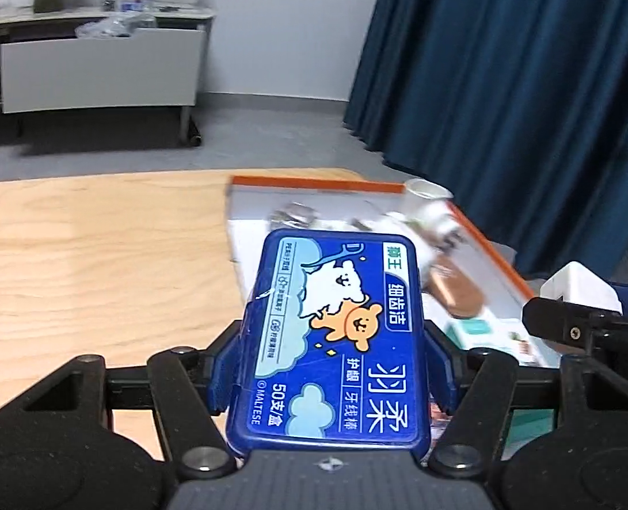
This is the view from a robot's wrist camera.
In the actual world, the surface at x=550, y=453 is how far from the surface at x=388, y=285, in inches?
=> 3.6 in.
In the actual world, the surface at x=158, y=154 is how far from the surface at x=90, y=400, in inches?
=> 53.1 in.
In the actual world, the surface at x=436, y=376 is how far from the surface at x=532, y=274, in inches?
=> 47.6 in.
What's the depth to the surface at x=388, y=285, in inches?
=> 5.7 in.
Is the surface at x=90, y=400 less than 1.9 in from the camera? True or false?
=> False.
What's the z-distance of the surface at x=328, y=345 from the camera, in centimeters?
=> 12.9 cm.
